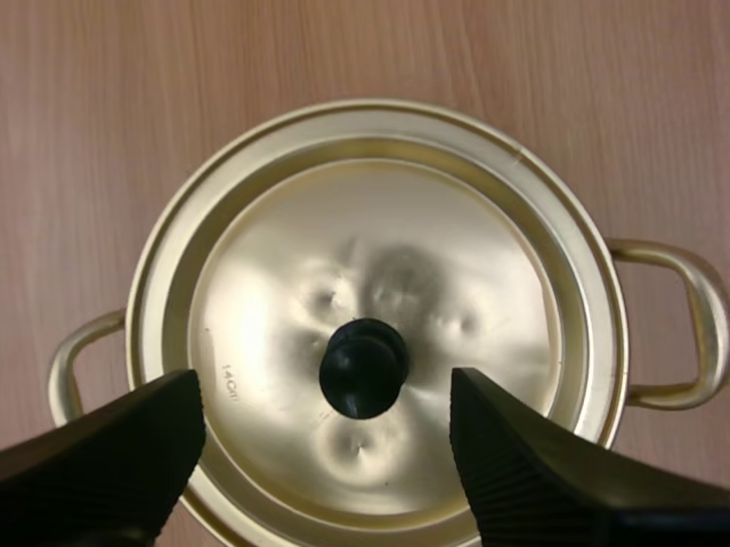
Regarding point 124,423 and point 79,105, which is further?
point 79,105

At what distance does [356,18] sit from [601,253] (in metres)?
0.168

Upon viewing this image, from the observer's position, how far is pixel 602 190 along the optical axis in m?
0.214

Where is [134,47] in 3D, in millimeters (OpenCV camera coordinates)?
(-128, -121, 235)

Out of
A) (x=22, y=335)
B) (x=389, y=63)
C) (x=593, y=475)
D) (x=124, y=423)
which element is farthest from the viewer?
(x=22, y=335)

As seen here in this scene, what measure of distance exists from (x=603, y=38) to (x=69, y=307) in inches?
12.27

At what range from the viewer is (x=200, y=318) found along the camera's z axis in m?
0.165

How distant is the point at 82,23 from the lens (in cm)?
23.7

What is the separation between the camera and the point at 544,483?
0.210 ft

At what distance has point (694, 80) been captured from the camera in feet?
0.682

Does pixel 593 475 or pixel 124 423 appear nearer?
pixel 593 475

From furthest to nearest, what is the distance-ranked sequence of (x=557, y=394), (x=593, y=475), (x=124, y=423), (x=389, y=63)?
(x=389, y=63), (x=557, y=394), (x=124, y=423), (x=593, y=475)

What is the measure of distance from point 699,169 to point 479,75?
114mm

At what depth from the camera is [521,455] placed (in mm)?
72

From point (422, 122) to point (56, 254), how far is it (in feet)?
0.717

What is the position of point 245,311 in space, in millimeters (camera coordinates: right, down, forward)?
(-46, 14, 162)

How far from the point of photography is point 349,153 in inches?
6.14

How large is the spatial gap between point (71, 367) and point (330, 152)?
0.116m

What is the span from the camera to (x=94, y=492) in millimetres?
75

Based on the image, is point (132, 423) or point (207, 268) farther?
point (207, 268)

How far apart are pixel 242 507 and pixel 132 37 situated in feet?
0.782

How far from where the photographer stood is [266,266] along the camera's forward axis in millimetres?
161

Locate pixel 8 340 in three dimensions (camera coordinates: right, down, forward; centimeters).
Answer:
(-20.7, 3.8, 24.9)
